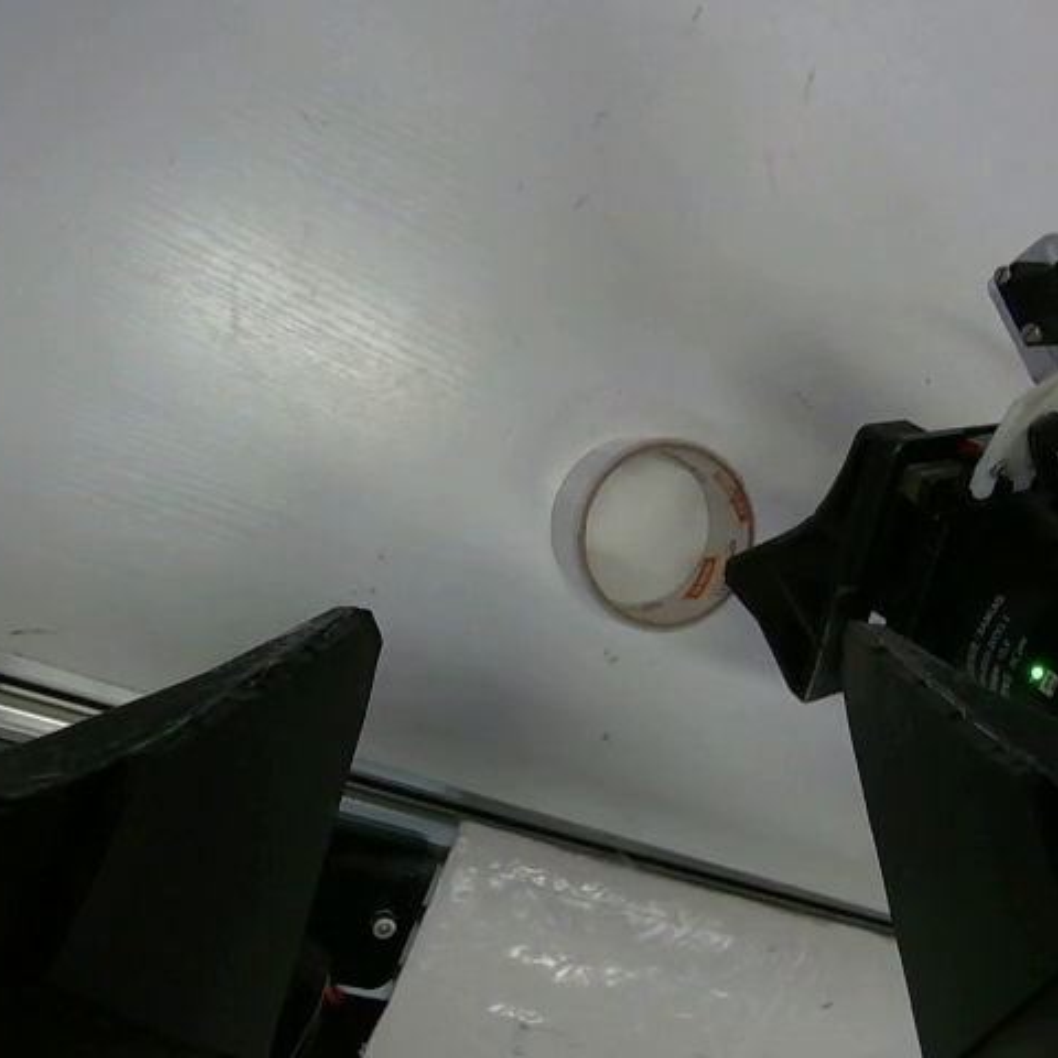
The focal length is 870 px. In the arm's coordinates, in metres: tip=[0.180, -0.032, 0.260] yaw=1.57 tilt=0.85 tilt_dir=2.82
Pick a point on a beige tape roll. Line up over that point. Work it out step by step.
Beige tape roll: pixel (699, 594)
Where the gripper would land: (434, 526)
Error right in the picture: about 0.119 m
Error up in the picture: about -0.032 m
Picture right, in the arm's axes = (cos(yaw), sin(yaw)) = (cos(1.57), sin(1.57)) = (0.001, 1.000)
Picture up, in the arm's axes = (-sin(yaw), cos(yaw)) = (-1.000, 0.001)
Move = error right * picture right + error up * picture up = 0.119 * (0.001, 1.000) + (-0.032) * (-1.000, 0.001) = (0.032, 0.119) m
Target = tip + move = (0.180, -0.032) + (0.032, 0.119) = (0.212, 0.087) m
Distance to move = sqrt(0.032^2 + 0.119^2) = 0.123 m
Already lined up (within 0.02 m)? 0.123 >= 0.02, so no
